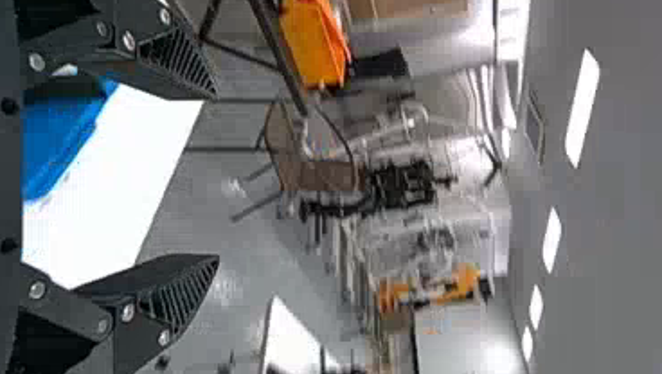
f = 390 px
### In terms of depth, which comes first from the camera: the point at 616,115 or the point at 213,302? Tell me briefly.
Going with the point at 213,302.

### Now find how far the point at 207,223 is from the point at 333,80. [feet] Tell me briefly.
Approximately 4 feet.

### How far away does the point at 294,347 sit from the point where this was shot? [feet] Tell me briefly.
The point at 294,347 sits about 4 feet away.

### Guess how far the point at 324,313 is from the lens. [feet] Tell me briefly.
The point at 324,313 sits about 12 feet away.

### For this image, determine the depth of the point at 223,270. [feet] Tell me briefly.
7 feet.

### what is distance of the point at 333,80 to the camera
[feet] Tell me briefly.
Around 5 feet.

